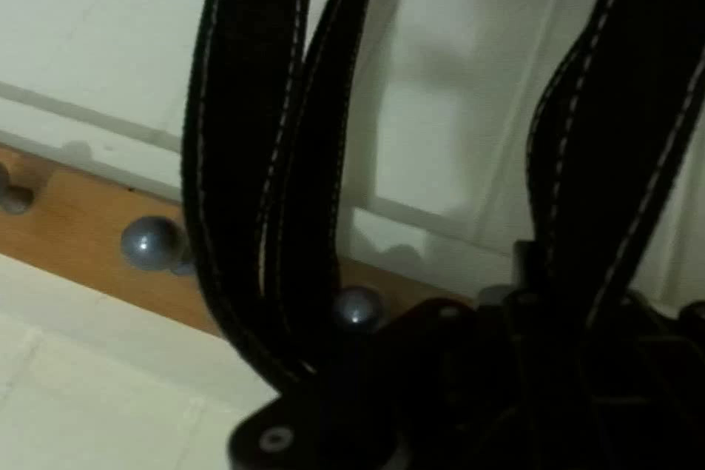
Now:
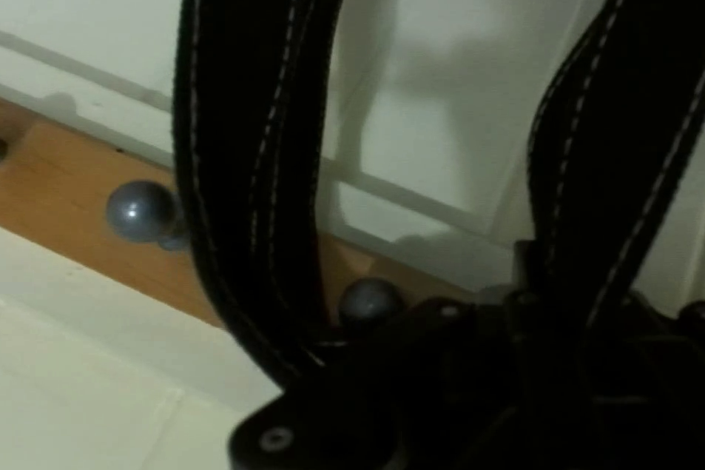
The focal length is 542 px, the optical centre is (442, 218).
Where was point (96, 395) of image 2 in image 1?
[128, 411]
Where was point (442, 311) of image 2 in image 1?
on the gripper
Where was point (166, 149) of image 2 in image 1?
[173, 183]
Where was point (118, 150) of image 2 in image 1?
[130, 189]
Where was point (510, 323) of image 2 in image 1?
on the gripper
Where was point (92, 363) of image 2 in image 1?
[122, 383]
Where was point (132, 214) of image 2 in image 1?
[143, 246]
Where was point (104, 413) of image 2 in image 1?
[136, 427]
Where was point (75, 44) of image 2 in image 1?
[88, 92]
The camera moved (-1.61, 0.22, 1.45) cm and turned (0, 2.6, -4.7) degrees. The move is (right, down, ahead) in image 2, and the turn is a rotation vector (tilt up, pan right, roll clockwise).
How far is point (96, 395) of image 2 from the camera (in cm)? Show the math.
Same point in image 1: (128, 411)
Lens distortion: small
With the camera's turn undone = (128, 411) rotated by (0, -2.6, 4.7) degrees = (79, 388)
Parallax in x = 79 − 96 = -17 px
Pixels from centre = 79 − 442 = -363 px
Depth = (focal length × move right − pixels from centre × move ahead) ÷ parallax = (542 × (-1.61) − (-363) × 1.45) ÷ (-17) = (-872.62 − (-526.35)) ÷ (-17) = -346.27 ÷ (-17) = 20.4 cm
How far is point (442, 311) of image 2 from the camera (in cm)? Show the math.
Same point in image 1: it moves with the camera, so can't triangulate
Depth by eye ≈ 11.9 cm
